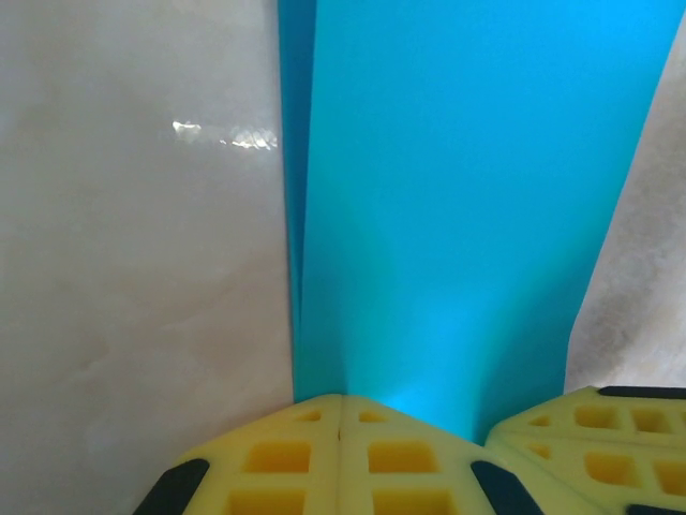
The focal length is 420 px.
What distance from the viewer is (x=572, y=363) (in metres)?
0.12

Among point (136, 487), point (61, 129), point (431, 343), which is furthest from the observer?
point (431, 343)

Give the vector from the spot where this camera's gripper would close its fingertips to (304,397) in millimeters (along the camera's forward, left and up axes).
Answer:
(-18, 6, 10)

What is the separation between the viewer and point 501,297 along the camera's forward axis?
0.312 feet

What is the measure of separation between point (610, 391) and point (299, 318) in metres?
0.09

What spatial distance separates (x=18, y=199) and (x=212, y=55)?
25 mm

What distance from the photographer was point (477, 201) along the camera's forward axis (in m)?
0.08

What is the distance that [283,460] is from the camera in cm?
7.1

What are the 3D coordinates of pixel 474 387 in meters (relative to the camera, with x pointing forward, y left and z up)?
(0.102, -0.033, -0.031)

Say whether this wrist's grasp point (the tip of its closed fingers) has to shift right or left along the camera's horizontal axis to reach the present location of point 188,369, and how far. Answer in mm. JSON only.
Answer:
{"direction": "left", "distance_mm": 22}

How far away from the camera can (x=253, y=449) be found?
69mm

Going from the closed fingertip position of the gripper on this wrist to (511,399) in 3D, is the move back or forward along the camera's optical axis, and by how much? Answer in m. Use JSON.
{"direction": "forward", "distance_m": 0.019}

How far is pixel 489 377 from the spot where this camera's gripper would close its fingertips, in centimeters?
3.9

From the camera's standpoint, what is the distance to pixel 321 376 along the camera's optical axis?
0.08 metres

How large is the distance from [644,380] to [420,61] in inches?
6.40

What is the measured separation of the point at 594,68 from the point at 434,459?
0.08 metres

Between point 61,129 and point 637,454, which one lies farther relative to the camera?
point 637,454

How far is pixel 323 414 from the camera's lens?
0.255ft

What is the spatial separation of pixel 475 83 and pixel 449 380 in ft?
0.20

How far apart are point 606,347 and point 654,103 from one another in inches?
2.88

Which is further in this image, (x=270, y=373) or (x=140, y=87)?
(x=270, y=373)

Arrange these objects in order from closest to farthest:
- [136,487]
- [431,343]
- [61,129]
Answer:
[61,129] < [136,487] < [431,343]

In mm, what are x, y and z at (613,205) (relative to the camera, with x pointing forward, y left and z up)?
(102, -68, 14)

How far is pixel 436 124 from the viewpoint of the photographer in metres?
0.07

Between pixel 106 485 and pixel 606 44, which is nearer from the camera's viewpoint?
pixel 106 485

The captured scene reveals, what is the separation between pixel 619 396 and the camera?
0.10 metres

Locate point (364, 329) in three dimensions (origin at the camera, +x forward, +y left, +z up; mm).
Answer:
(78, -5, -13)
